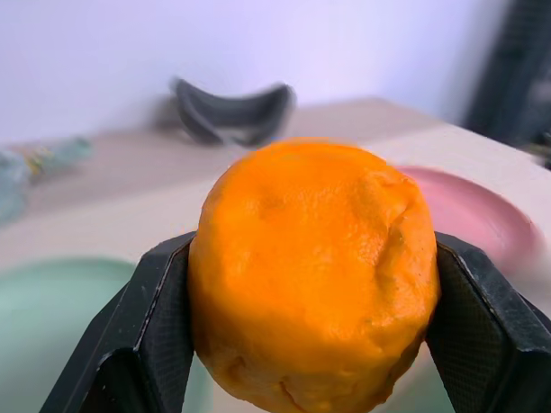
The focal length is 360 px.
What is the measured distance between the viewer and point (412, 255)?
7.2cm

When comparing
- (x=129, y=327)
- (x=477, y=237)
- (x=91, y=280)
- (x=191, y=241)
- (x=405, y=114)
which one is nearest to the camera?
(x=129, y=327)

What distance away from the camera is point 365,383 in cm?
7.0

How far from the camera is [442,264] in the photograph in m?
0.079

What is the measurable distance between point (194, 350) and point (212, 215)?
0.109ft

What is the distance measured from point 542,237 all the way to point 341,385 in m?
0.458

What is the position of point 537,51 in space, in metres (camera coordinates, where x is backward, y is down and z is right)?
(-0.972, -0.425, 0.716)

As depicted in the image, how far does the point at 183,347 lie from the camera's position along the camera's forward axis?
0.075 m

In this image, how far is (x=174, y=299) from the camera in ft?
0.238

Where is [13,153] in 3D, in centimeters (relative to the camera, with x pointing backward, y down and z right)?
(-40.5, -6.2, -30.6)

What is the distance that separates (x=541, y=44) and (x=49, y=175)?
1196 millimetres

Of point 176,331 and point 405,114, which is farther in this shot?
point 405,114

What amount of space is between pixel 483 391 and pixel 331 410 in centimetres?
3.0

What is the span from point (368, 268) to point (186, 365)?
0.044 metres

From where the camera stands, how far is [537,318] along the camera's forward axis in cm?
6.2

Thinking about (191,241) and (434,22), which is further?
(434,22)

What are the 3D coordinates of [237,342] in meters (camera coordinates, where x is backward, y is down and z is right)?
(-0.067, 0.026, -0.007)

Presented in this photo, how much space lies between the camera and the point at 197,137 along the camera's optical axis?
1.724 ft

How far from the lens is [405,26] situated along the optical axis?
0.809 m

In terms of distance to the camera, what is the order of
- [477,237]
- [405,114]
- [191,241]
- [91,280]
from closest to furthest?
[191,241] → [91,280] → [477,237] → [405,114]

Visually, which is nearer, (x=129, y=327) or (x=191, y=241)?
(x=129, y=327)

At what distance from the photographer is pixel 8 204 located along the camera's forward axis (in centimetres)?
34.0

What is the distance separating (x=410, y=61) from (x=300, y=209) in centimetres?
92.9
